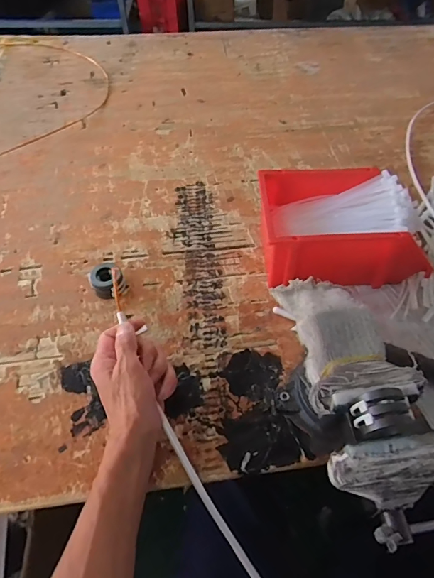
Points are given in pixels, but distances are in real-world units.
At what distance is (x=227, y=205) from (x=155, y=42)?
0.781 m

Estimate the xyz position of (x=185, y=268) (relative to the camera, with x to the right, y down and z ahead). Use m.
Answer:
(-0.047, -0.032, 0.626)

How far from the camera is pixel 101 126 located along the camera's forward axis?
0.874m

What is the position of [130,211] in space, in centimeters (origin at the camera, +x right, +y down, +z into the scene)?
(-15.0, -13.5, 70.8)

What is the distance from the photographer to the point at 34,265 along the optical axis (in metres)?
0.633

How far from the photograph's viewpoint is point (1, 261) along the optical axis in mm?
638

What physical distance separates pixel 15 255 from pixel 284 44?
3.377 feet

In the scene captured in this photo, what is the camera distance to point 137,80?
1015 mm

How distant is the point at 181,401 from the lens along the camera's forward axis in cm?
50.1

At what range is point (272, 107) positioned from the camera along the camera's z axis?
0.951 meters

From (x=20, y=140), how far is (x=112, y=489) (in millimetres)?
731

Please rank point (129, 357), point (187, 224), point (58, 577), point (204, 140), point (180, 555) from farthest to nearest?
point (204, 140) > point (187, 224) > point (180, 555) > point (129, 357) > point (58, 577)

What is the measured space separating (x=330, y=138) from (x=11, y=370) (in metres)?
0.752

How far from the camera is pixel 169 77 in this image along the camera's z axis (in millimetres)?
1031

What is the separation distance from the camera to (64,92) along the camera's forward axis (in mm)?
980

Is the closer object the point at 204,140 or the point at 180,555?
the point at 180,555

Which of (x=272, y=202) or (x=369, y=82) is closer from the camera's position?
(x=272, y=202)

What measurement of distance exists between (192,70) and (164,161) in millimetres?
435

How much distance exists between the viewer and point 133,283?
0.610 m

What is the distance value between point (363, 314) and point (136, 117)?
712mm

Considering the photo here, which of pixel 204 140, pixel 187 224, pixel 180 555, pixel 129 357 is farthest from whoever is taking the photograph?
pixel 204 140

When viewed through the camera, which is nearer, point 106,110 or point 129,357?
point 129,357

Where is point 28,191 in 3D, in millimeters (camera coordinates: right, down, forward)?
(-340, -177, 740)
